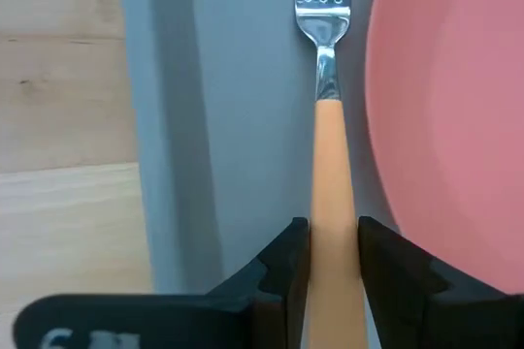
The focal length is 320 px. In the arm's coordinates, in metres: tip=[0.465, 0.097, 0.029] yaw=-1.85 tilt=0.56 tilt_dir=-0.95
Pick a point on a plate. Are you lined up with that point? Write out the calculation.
Plate: pixel (491, 145)
Where the gripper would land: (328, 232)
Offset right in the image ~ 0.099 m
Offset up in the image ~ 0.040 m
Image right, in the arm's axes = (cos(yaw), sin(yaw)) = (cos(-1.85), sin(-1.85)) = (-0.276, -0.961)
Image up, in the arm's axes = (-sin(yaw), cos(yaw)) = (0.961, -0.276)
Move = offset right * image right + offset up * image up = 0.099 * (-0.276, -0.961) + 0.040 * (0.961, -0.276) = (0.011, -0.106) m
New position = tip + move = (0.465, 0.097) + (0.011, -0.106) = (0.476, -0.009) m
Length of the move = sqrt(0.011**2 + (-0.106)**2) = 0.107 m
Lined up (within 0.02 m)? 0.107 >= 0.02, so no
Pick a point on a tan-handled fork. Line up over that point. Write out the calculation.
Tan-handled fork: pixel (325, 126)
Where the gripper would land: (328, 232)
Offset right in the image ~ -0.001 m
Offset up in the image ~ 0.037 m
Image right, in the arm's axes = (cos(yaw), sin(yaw)) = (cos(-1.85), sin(-1.85)) = (-0.276, -0.961)
Image up, in the arm's axes = (-sin(yaw), cos(yaw)) = (0.961, -0.276)
Move = offset right * image right + offset up * image up = -0.001 * (-0.276, -0.961) + 0.037 * (0.961, -0.276) = (0.036, -0.009) m
New position = tip + move = (0.465, 0.097) + (0.036, -0.009) = (0.501, 0.088) m
Length of the move = sqrt(0.036**2 + (-0.009)**2) = 0.037 m
Lined up before moving (within 0.02 m)? 0.037 >= 0.02, so no
